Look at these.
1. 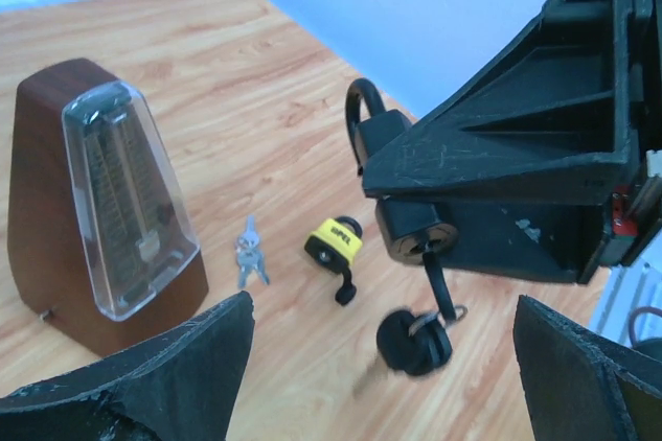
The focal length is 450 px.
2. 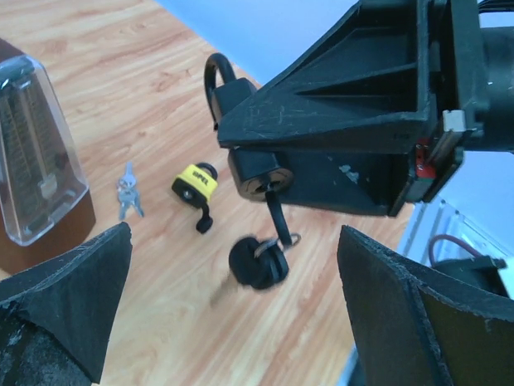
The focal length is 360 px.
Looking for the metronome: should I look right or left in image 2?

Left.

